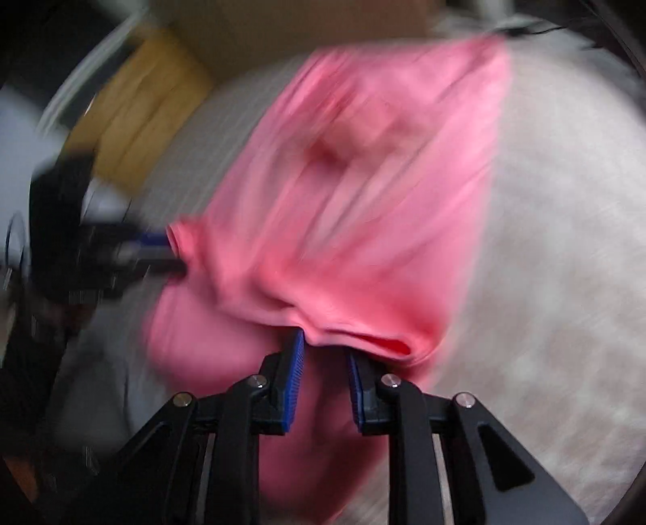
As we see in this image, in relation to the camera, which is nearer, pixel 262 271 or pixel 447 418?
pixel 447 418

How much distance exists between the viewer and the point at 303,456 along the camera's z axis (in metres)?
0.10

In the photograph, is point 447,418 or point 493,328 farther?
point 493,328

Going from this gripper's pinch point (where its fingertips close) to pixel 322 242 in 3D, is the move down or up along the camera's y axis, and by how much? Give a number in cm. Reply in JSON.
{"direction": "up", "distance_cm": 5.2}

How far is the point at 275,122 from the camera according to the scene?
0.22m

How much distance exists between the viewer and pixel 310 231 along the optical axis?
146 millimetres

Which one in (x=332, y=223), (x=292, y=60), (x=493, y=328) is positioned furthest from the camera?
(x=292, y=60)

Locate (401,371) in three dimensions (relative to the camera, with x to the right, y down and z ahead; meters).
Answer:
(0.032, 0.041, 0.092)

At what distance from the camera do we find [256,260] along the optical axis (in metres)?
0.15

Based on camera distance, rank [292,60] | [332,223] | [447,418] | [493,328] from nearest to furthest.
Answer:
[447,418] < [493,328] < [332,223] < [292,60]

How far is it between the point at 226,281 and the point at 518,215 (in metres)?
0.18

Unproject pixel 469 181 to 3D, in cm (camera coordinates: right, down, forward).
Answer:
(8.3, -5.1, 11.7)

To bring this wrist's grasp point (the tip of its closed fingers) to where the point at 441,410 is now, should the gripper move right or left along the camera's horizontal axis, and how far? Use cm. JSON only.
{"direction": "right", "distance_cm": 3.7}

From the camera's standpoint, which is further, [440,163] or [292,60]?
[292,60]

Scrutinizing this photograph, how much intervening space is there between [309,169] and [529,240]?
151mm

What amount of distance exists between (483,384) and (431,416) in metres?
0.06

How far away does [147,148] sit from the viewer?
396 millimetres

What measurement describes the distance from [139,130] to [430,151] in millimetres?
576

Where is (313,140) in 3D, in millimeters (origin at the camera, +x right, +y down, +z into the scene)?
(-8, -104, 179)

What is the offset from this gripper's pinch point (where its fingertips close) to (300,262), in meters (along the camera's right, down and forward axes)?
(-0.014, -0.041, 0.009)

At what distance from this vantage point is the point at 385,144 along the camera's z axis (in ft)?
0.47

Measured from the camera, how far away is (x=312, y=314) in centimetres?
11.6

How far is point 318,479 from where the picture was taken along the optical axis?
95 millimetres

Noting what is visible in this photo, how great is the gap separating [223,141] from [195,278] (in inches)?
8.94

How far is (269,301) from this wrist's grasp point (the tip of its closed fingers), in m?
0.04

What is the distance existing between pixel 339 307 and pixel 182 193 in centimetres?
29.9

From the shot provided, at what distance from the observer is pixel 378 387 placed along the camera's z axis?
0.07m
